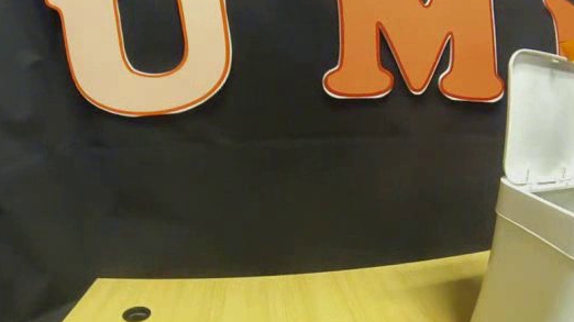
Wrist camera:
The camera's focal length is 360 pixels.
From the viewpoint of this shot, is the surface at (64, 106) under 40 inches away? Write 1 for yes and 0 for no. 1
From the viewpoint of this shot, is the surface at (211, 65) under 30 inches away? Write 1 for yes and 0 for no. 1
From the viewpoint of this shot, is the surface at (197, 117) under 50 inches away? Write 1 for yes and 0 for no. 1
